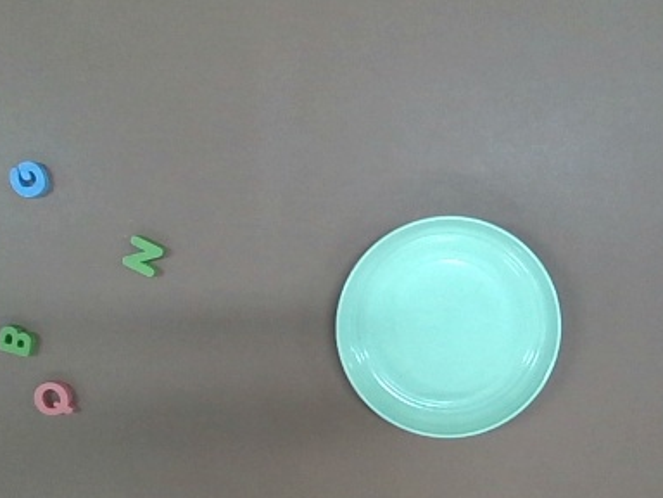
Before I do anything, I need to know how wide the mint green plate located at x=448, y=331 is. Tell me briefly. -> About 7.7 inches across.
